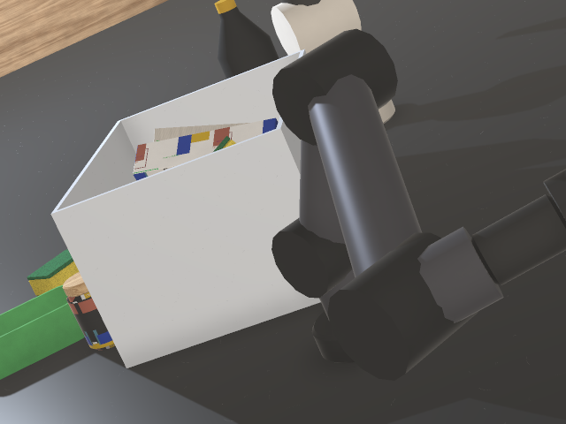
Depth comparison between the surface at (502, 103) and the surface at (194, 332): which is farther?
The surface at (502, 103), it's more distant.
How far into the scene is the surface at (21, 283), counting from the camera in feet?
Estimated at 7 ft.
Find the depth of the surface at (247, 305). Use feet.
Its depth is about 5 ft.
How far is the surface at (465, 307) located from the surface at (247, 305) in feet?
They're about 2 ft apart.
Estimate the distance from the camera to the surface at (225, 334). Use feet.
Looks like 5 ft.
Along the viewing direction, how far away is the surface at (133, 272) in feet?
It's 5 ft away.
